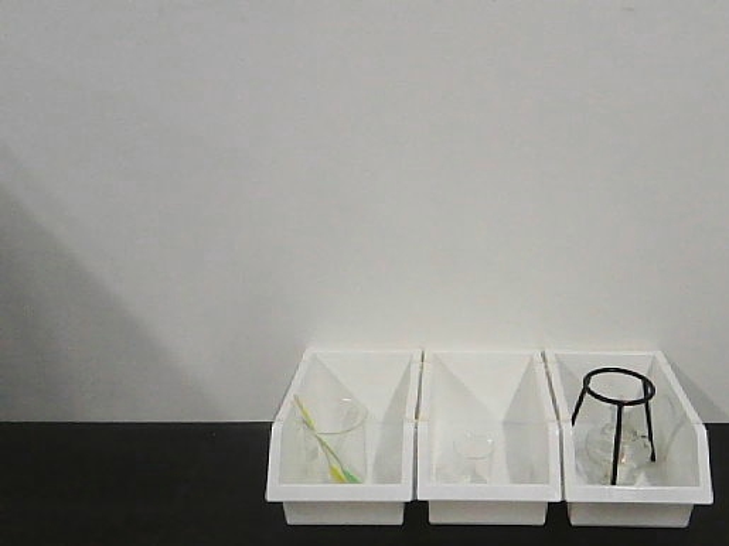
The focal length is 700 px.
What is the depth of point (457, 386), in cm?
93.3
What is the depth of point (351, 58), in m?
0.777
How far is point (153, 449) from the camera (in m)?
0.922
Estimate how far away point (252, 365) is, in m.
0.933
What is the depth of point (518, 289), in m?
0.887
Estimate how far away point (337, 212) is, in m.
0.845
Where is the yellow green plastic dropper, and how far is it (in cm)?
(339, 468), 84.0 cm
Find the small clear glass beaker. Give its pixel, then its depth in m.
(472, 451), 0.885 m
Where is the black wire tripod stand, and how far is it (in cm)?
(617, 386), 92.0 cm
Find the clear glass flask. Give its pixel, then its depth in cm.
(598, 427), 94.7 cm
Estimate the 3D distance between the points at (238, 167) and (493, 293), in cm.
34.5
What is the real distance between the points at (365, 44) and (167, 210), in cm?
31.4
